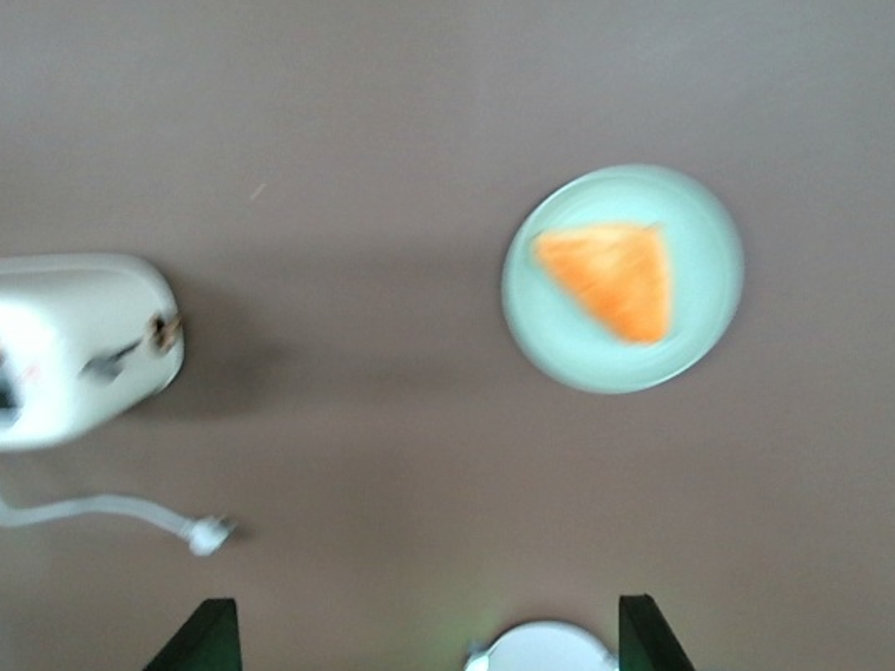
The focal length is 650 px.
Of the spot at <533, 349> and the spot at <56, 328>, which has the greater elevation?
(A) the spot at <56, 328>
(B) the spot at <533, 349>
(A)
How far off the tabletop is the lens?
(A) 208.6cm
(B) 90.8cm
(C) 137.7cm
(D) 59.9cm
(D)
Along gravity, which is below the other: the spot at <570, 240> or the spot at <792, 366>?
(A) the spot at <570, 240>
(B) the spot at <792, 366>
(B)
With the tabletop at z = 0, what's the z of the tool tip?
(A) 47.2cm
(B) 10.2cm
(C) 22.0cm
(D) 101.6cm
(A)
